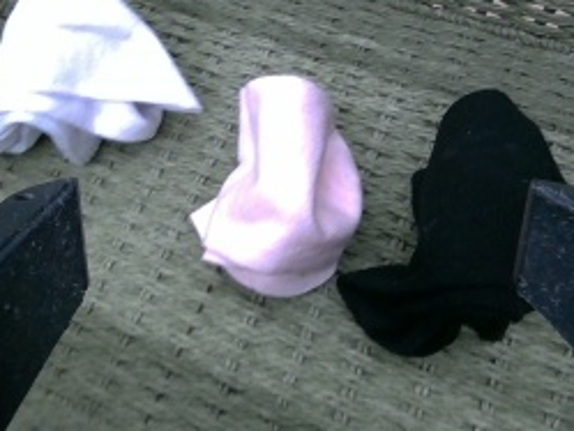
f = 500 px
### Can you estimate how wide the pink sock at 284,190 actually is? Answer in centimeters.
Around 6 centimeters, I'd say.

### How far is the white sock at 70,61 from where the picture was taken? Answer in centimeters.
Depth: 22 centimeters.

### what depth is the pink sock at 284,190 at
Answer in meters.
I'd estimate 0.19 meters.

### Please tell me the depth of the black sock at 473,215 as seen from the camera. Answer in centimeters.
17 centimeters, roughly.

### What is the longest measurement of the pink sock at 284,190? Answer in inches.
Roughly 3 inches at its longest.

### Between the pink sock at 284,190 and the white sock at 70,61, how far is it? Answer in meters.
It's about 0.11 meters.

